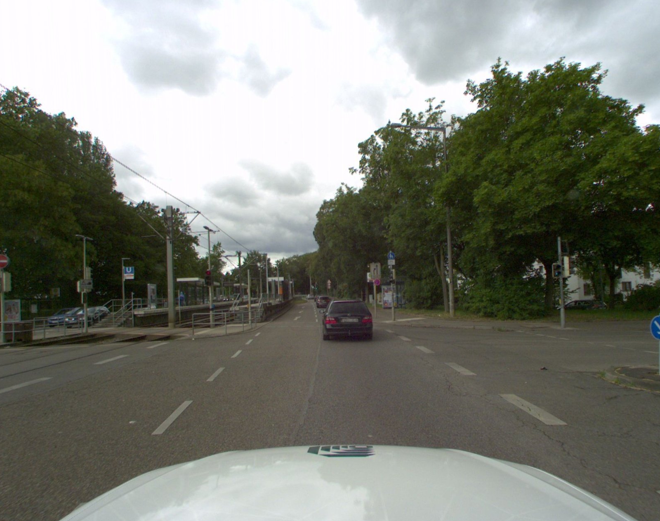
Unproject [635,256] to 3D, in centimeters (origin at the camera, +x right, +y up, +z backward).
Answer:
(1683, 14, -2188)

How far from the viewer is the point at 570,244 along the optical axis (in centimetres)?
1913

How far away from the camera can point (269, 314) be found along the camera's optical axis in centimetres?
3007

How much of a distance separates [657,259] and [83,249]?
4752 cm

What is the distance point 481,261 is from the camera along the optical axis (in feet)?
70.3

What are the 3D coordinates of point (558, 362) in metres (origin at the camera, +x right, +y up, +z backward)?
(4.98, -2.21, -8.48)

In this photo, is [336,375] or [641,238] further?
[641,238]

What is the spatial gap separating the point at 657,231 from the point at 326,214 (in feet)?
116

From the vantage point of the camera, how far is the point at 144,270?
170 ft

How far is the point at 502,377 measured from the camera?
23.2ft

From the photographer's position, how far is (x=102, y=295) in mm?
54373

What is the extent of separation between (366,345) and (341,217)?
119 feet

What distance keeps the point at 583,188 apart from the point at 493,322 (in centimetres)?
681

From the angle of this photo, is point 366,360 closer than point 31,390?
No

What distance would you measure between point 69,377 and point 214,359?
10.1ft

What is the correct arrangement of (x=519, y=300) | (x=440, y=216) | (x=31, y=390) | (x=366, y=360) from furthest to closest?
(x=440, y=216)
(x=519, y=300)
(x=366, y=360)
(x=31, y=390)

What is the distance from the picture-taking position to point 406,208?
85.6ft

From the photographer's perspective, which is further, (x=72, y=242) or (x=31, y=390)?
(x=72, y=242)

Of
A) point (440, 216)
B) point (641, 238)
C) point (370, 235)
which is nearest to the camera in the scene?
point (641, 238)

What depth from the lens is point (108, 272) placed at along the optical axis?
53.3 metres

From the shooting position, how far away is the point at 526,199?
17077 millimetres

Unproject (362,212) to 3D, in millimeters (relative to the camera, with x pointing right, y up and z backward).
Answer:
(3059, 4308, -37634)

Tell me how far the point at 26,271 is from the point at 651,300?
49.2 metres
